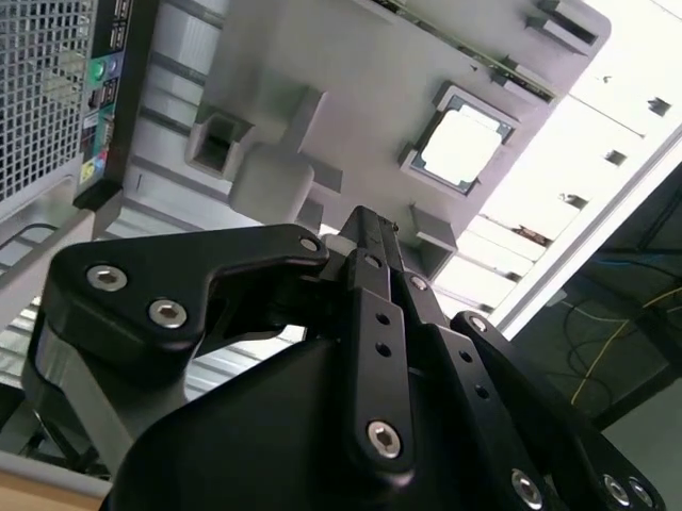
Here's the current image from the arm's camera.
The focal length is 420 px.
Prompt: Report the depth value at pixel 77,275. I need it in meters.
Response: Estimated at 0.070 m.

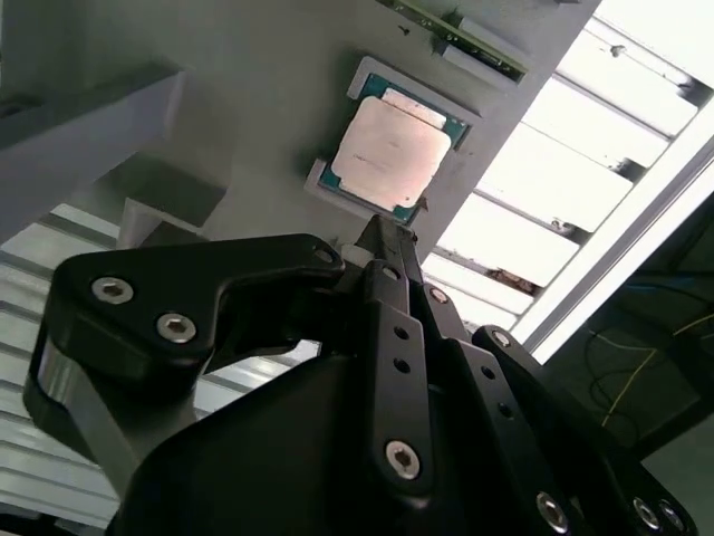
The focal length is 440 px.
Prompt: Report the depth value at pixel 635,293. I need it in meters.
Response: Estimated at 1.170 m.

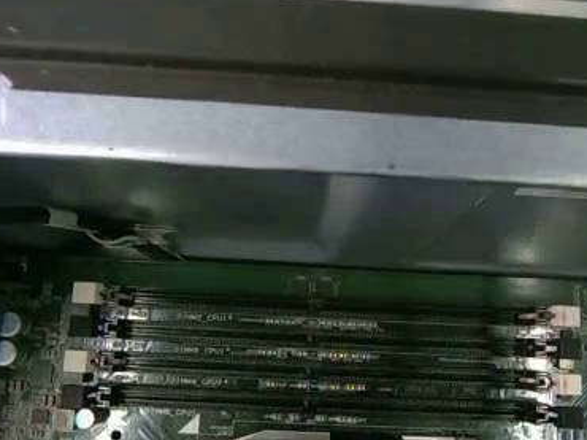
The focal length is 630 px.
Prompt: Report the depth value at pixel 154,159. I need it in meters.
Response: Estimated at 0.065 m.

